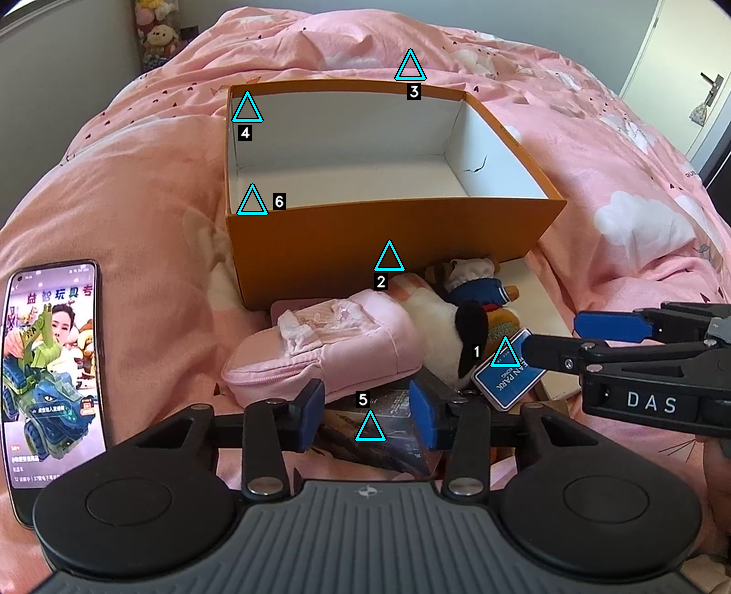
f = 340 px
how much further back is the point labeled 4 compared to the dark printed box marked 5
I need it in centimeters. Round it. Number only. 12
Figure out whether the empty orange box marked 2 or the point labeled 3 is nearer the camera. empty orange box marked 2
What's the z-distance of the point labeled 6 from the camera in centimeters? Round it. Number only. 36
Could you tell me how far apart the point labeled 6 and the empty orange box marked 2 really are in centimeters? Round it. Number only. 19
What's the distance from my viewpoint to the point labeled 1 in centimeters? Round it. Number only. 25
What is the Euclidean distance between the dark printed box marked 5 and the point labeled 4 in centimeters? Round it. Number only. 34
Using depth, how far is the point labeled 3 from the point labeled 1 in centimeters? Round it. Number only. 65
